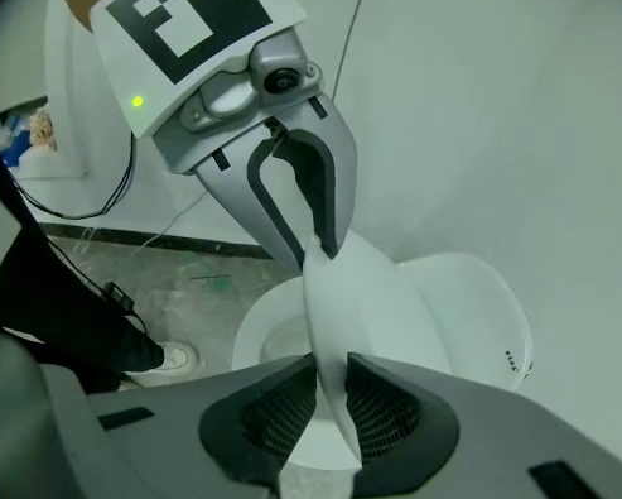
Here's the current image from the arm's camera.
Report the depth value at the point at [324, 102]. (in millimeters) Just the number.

103

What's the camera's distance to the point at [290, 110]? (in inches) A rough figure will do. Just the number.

4

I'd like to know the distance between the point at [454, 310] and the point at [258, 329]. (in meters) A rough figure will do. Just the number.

0.43

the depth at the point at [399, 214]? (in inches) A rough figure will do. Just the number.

31

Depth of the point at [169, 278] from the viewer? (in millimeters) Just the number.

671

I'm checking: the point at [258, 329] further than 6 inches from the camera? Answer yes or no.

Yes

